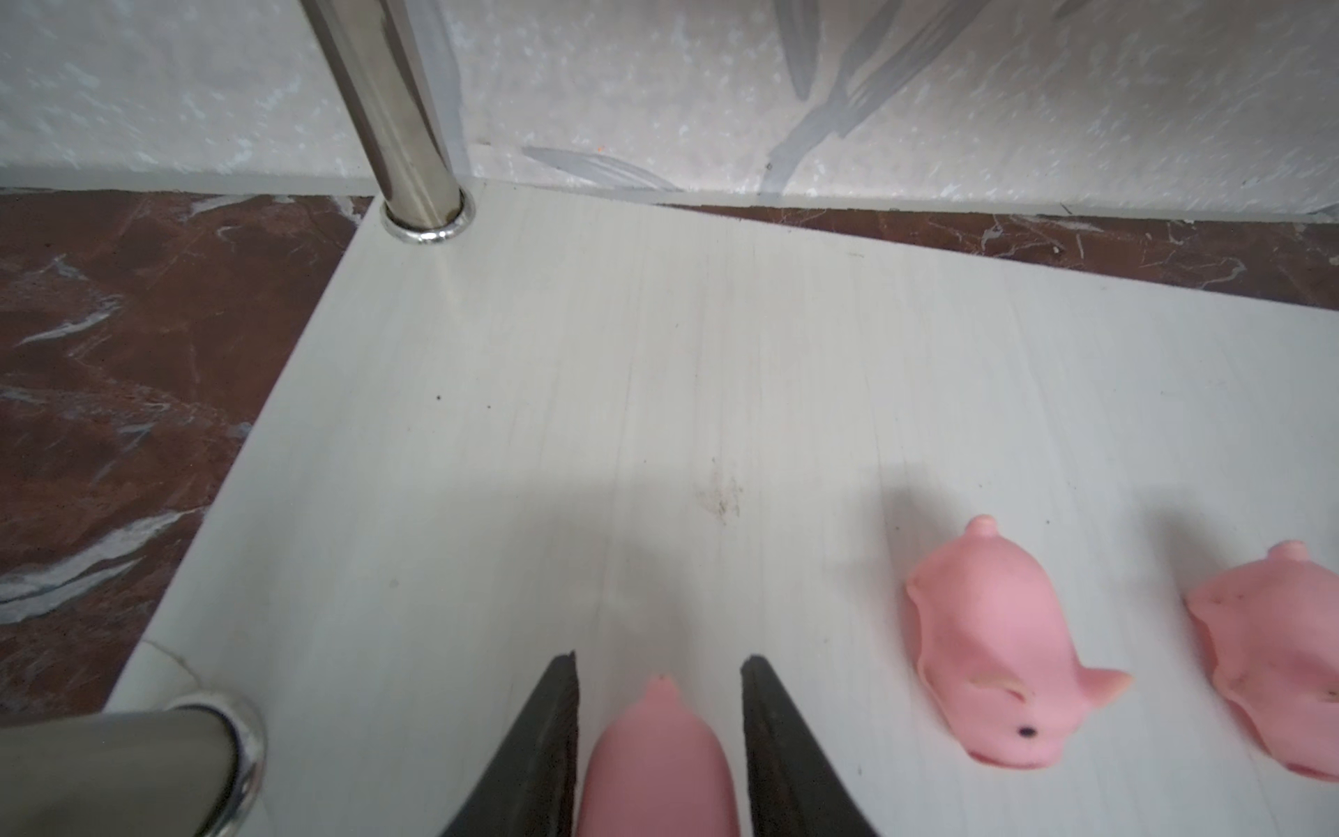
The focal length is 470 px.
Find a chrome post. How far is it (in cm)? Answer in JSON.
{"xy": [365, 42], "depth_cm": 11.9}
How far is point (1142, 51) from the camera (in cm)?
27.2
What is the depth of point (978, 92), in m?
0.28
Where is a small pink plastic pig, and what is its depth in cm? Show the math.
Pixel: (1015, 692)
Edge pixels: (937, 703), (1059, 604)
Apparent size = √((1059 - 937)² + (703 - 604)²) = 157 px
True size ≈ 3.5 cm
Distance from the camera = focal length · true size / apparent size = 470 · 3.5 / 157 = 10.5 cm
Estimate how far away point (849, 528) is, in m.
0.13
